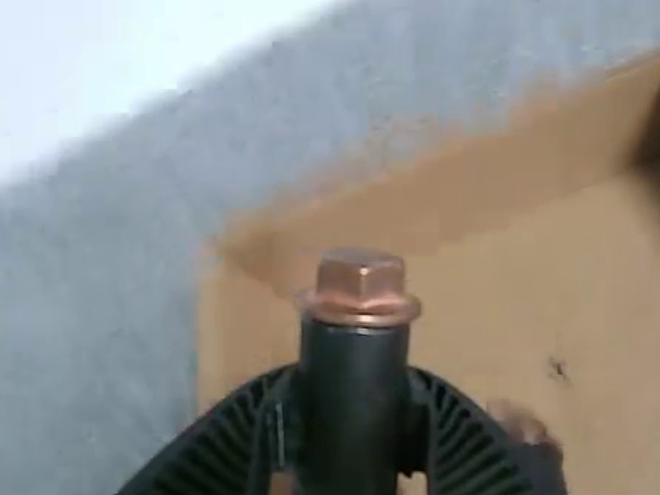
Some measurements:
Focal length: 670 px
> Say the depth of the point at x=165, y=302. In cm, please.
About 25.1 centimetres.
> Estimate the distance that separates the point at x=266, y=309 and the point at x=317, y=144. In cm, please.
Approximately 8.9 centimetres.
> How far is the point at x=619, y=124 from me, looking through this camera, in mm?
Roughly 193 millimetres from the viewpoint.
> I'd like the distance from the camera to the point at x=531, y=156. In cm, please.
Depth: 19.6 centimetres.
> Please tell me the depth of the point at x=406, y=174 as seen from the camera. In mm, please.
Around 193 millimetres.
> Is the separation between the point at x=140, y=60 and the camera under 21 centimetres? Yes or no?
no
